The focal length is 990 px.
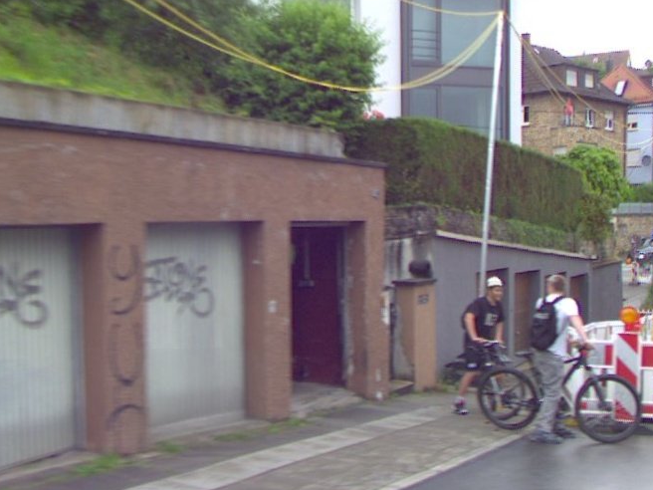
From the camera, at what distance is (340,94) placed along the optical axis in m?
17.1

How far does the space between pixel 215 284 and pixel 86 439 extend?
2599mm

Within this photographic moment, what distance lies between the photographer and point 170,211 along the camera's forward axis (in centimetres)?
925

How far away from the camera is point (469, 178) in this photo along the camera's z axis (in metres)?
19.2

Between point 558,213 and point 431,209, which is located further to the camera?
point 558,213

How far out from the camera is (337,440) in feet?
33.3

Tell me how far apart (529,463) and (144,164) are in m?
4.44

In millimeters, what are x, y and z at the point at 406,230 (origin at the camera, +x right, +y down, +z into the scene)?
(1268, -211, 16660)

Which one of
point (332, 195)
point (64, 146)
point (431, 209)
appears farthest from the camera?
point (431, 209)

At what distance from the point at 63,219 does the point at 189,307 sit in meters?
2.53

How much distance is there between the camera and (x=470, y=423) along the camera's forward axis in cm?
1203

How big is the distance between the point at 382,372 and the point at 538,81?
61.2 m

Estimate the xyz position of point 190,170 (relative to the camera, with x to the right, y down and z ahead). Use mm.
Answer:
(-1344, -701, 9647)

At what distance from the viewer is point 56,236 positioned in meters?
8.34

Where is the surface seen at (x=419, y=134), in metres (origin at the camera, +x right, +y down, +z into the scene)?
(1.49, -1.75, 17.03)

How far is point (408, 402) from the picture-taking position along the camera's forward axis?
13.6 meters

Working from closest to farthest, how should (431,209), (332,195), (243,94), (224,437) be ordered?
(224,437)
(332,195)
(431,209)
(243,94)

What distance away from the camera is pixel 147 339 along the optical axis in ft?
29.5

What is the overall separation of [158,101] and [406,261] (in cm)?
692

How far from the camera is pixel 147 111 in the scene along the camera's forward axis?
32.3ft

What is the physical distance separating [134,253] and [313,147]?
4.79m

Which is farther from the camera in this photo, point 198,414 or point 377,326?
point 377,326
